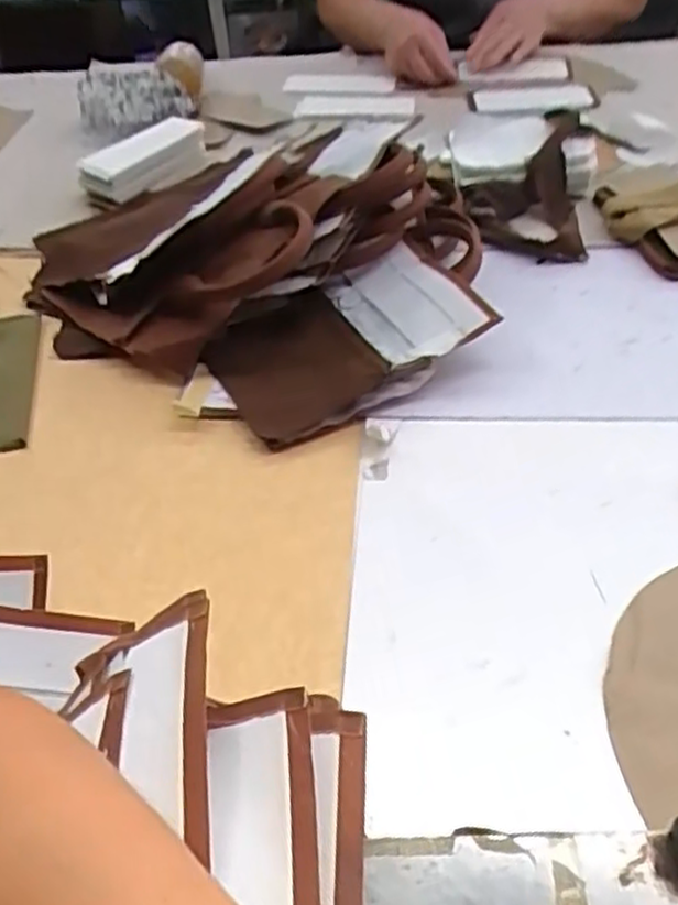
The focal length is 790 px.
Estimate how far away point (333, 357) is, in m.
0.633
